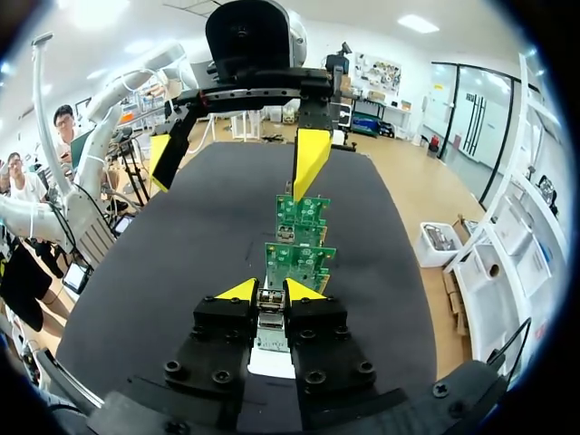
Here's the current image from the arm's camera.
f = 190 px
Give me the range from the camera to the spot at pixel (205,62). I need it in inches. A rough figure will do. 8 in
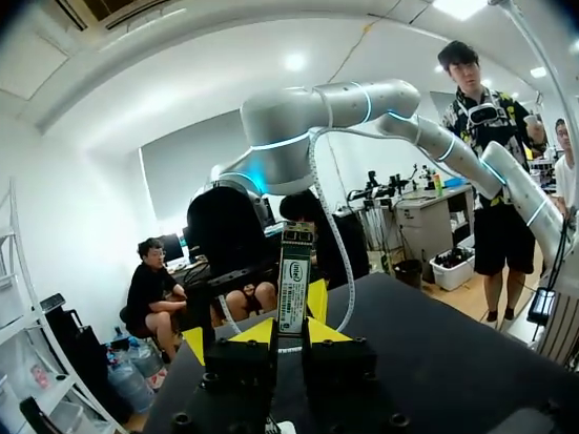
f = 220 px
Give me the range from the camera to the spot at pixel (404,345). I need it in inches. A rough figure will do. 13 in
